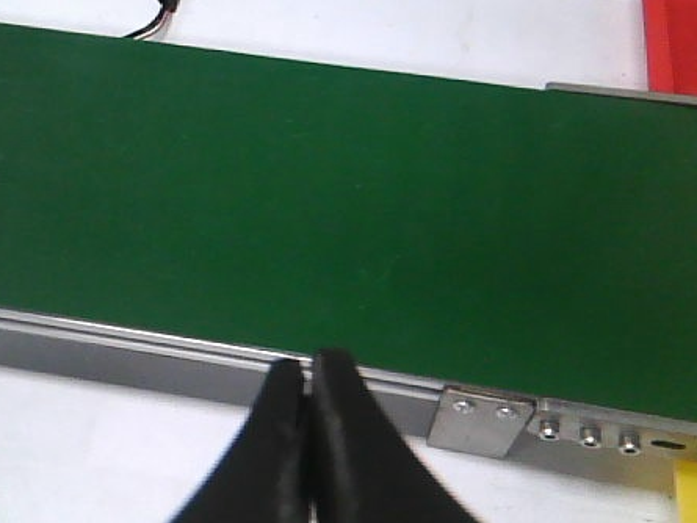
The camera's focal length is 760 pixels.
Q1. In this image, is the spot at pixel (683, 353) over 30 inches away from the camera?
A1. no

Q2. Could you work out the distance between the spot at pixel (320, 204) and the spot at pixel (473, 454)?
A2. It comes to 5.1 inches.

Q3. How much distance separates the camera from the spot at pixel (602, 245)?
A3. Somewhere near 12.6 inches.

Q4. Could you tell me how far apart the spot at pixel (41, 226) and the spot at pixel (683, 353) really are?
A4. I get 10.3 inches.

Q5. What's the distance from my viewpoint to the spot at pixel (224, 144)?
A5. 13.6 inches.

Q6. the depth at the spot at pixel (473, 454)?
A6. Somewhere near 13.7 inches.

